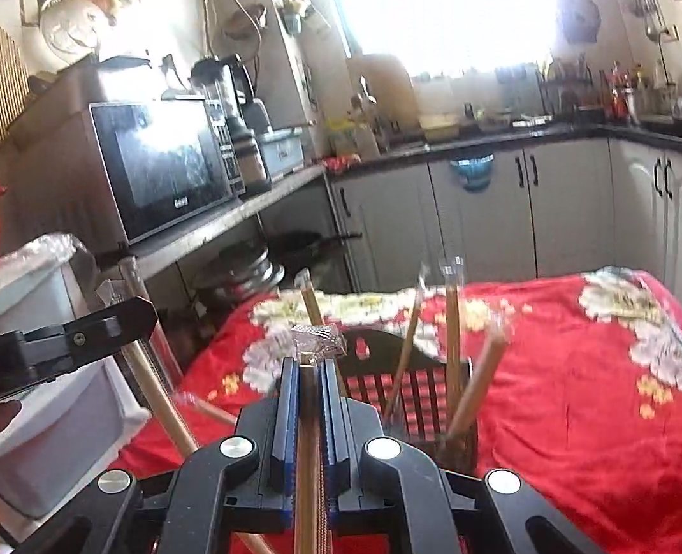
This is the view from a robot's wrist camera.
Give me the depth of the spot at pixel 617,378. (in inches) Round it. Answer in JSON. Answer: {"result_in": 14}
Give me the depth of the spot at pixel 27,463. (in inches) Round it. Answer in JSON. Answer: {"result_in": 14}
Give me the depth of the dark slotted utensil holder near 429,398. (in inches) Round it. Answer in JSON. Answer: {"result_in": 13}
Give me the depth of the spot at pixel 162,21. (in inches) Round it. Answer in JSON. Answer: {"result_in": 47}
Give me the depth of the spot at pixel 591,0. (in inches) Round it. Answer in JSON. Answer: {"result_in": 55}
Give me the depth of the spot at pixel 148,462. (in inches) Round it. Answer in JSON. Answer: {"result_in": 16}
